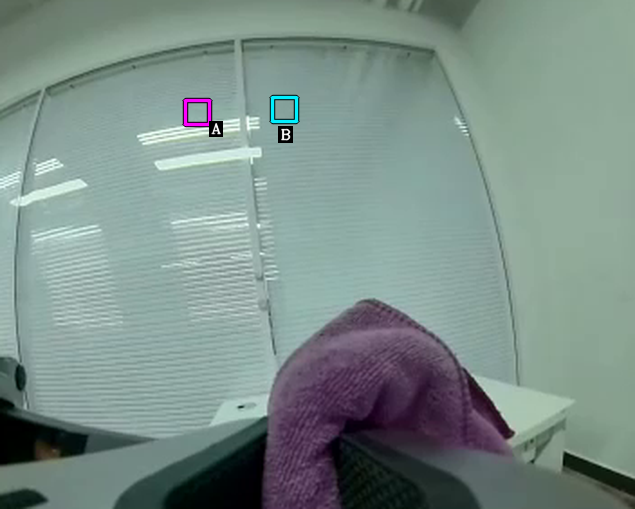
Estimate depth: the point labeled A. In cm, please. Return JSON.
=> {"answer_cm": 106.4}
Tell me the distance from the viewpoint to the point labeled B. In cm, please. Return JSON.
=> {"answer_cm": 113.2}
